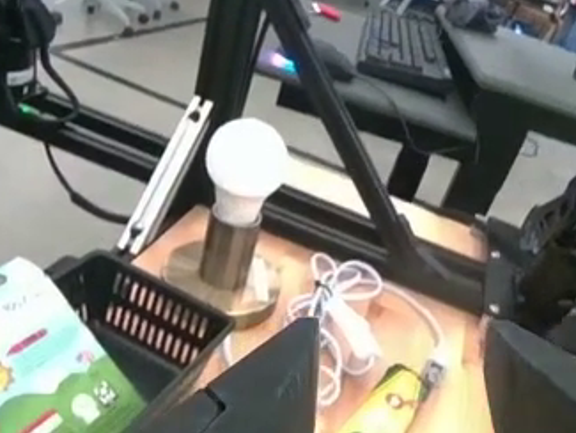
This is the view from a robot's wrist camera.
Estimate the camera's range to pixel (x=353, y=41).

1.079 m

Distance, pixel (x=353, y=41) to pixel (x=252, y=220)?

0.731 m

Which has the larger distance to the camera, pixel (x=566, y=265) or pixel (x=61, y=330)?

pixel (x=566, y=265)

How much farther into the scene does pixel (x=162, y=407) lie than pixel (x=550, y=421)?

0.247 m

Camera distance of pixel (x=252, y=220)?

0.443 m

How far is pixel (x=415, y=126) from me, looking through this camera?

0.839 m

